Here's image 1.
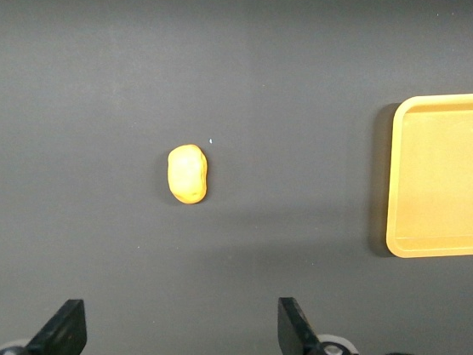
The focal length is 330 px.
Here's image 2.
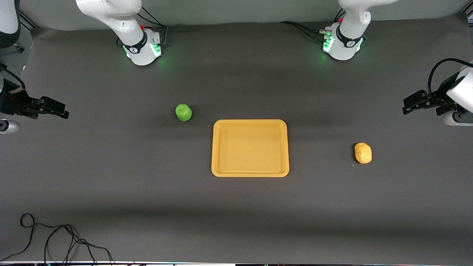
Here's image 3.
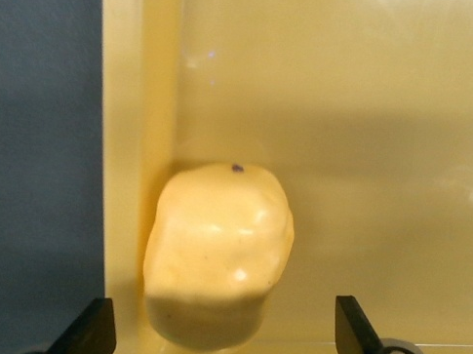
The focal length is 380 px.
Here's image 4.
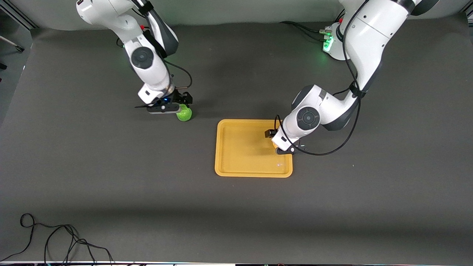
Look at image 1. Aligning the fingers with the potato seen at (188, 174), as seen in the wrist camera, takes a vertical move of 6.4 cm up.
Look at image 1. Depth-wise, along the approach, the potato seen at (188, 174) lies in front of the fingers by 34.3 cm.
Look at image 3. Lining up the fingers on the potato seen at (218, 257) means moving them 0.1 cm to the left and 3.5 cm up.
